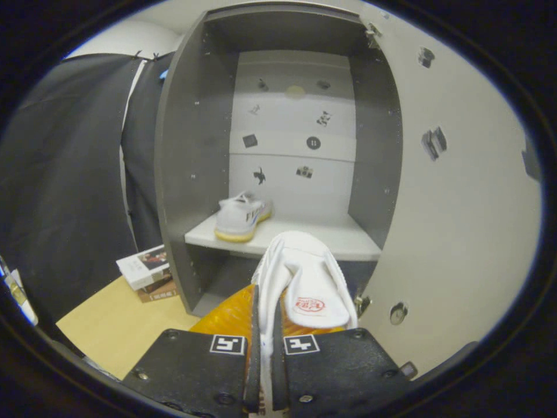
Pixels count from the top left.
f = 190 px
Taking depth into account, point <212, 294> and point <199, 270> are 8.6 centimetres apart.
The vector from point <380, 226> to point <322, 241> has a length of 11.3 centimetres.
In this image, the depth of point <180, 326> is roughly 36.1 centimetres.
